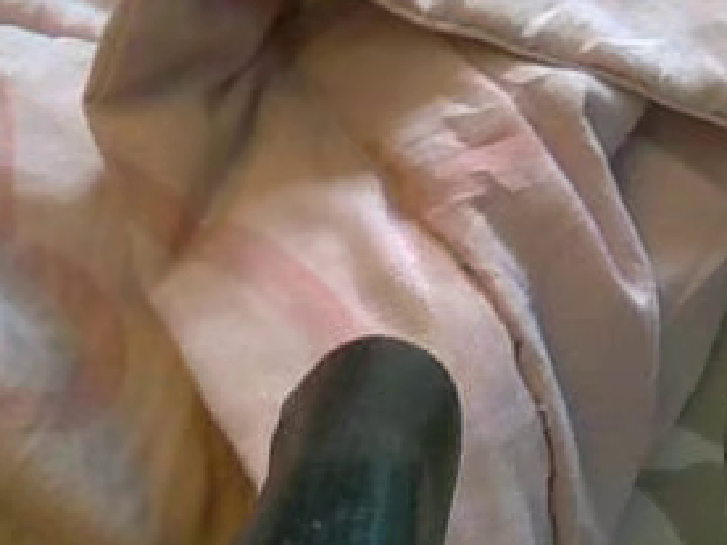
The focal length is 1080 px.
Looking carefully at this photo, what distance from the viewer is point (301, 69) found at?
227 mm

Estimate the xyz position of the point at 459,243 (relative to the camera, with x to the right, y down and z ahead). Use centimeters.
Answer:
(1.8, -0.5, 20.2)

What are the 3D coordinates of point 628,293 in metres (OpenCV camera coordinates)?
(0.053, 0.004, 0.210)

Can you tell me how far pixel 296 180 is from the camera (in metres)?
0.218

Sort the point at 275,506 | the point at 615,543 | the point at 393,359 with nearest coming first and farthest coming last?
the point at 275,506 < the point at 393,359 < the point at 615,543

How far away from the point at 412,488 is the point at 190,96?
0.163m

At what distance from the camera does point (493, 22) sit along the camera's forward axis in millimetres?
213

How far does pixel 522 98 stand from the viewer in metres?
0.210

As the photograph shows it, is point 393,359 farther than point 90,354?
No

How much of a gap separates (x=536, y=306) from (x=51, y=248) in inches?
4.01

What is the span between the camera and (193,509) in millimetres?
218

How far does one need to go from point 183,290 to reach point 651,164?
0.102m

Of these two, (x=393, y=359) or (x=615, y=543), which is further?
(x=615, y=543)

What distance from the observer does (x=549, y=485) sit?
209 mm

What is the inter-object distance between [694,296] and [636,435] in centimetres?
3.4

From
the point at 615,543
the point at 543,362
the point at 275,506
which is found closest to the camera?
the point at 275,506

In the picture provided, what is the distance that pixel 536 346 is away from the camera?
20.0 cm

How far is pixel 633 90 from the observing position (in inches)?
8.59

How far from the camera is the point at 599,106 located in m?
0.214

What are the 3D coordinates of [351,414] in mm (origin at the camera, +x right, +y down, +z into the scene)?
(-1, 12, 89)

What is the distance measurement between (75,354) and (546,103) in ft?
0.354

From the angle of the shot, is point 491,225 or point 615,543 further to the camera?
point 615,543
